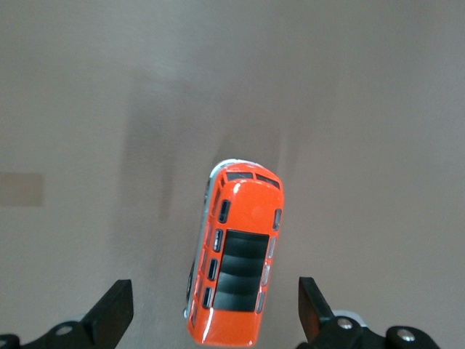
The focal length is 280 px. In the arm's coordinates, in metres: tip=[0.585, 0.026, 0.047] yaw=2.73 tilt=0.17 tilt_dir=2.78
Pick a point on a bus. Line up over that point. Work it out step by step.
Bus: pixel (237, 258)
Where the gripper would land: (216, 280)
Error right in the picture ~ 0.013 m
Error up in the picture ~ 0.013 m
Picture right, in the arm's axes = (cos(yaw), sin(yaw)) = (cos(2.73), sin(2.73)) = (-0.916, 0.400)
Picture up, in the arm's axes = (-sin(yaw), cos(yaw)) = (-0.400, -0.916)
Move = error right * picture right + error up * picture up = 0.013 * (-0.916, 0.400) + 0.013 * (-0.400, -0.916) = (-0.017, -0.007) m
New position = tip + move = (0.585, 0.026) + (-0.017, -0.007) = (0.568, 0.019) m
Distance to move = sqrt((-0.017)**2 + (-0.007)**2) = 0.018 m
Already lined up (within 0.02 m)? 0.018 < 0.02, so yes
